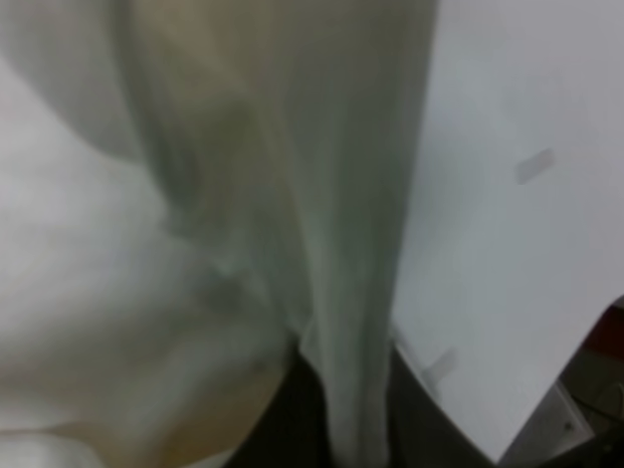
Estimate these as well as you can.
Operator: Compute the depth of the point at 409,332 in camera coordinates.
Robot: 28.3 cm
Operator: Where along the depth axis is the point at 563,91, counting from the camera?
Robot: 31.4 cm
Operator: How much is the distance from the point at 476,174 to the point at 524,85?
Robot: 5.0 cm
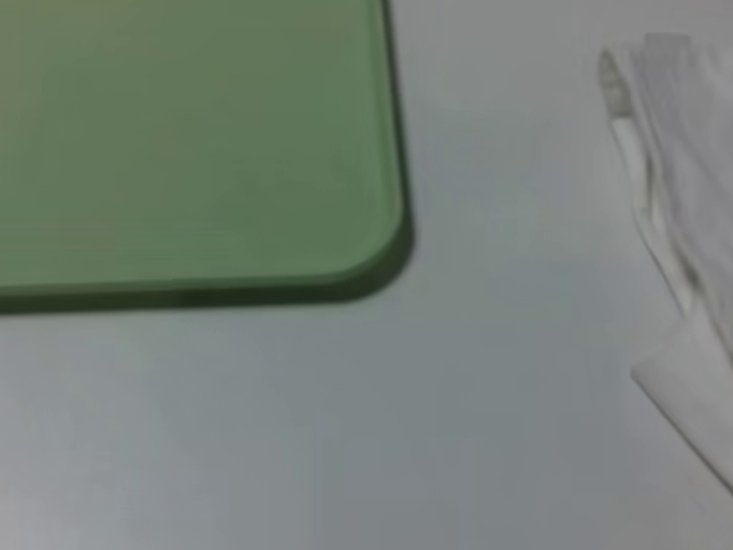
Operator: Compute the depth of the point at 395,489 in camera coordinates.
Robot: 37.3 cm
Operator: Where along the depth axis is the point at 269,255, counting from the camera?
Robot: 42.0 cm
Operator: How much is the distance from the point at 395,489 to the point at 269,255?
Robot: 10.5 cm
